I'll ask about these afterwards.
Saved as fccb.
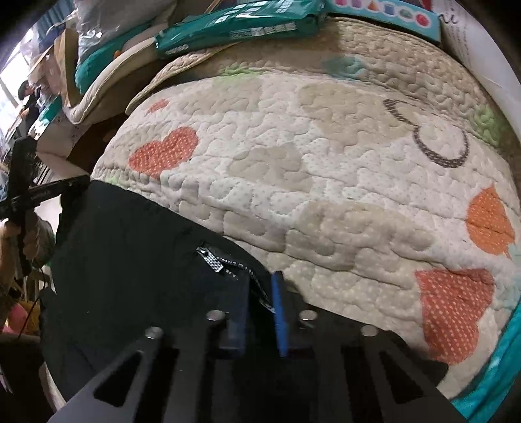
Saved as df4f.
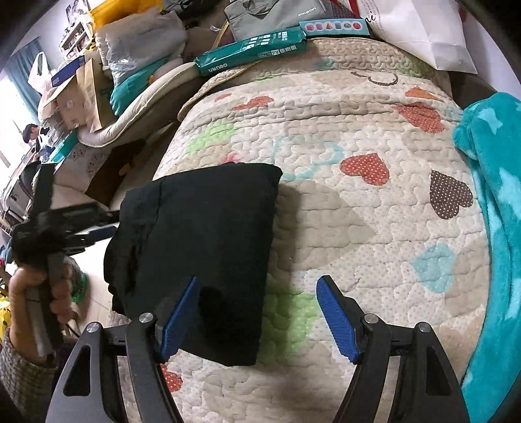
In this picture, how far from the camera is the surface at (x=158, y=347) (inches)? The z-distance from the camera to the surface at (x=158, y=347) is 2.4 inches.
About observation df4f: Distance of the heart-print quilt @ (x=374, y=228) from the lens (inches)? Measured from the camera, the heart-print quilt @ (x=374, y=228) is 7.2 inches away.
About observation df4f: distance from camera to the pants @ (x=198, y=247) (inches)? The pants @ (x=198, y=247) lie at roughly 6.2 inches from the camera.
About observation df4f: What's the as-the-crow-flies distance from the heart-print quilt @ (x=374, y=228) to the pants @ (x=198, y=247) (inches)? Measured point to point, the heart-print quilt @ (x=374, y=228) and the pants @ (x=198, y=247) are 6.7 inches apart.
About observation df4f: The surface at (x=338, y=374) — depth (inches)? The picture puts the surface at (x=338, y=374) at a depth of 4.7 inches.
